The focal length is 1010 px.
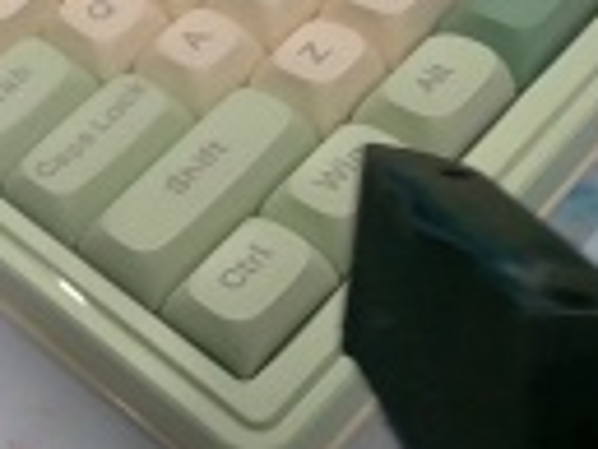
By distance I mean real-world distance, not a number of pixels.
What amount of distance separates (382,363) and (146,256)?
0.189 ft

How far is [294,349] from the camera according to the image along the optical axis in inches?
6.04

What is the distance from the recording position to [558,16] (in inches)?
7.21

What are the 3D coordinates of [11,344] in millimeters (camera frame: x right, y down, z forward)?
(-53, 22, 180)

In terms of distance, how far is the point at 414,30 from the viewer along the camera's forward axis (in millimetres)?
183

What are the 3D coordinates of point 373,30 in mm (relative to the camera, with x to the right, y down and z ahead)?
(11, -33, 182)

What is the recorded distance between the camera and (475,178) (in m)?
0.108

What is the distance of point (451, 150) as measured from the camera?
0.566 ft

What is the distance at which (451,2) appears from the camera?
0.189 metres

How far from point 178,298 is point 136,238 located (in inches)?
0.45

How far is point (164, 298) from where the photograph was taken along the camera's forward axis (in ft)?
0.516

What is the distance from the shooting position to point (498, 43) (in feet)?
0.593

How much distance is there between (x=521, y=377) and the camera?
8.4 cm

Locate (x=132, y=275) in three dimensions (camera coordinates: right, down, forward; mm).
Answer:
(-26, 8, 157)

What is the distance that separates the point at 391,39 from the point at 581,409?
0.106 metres
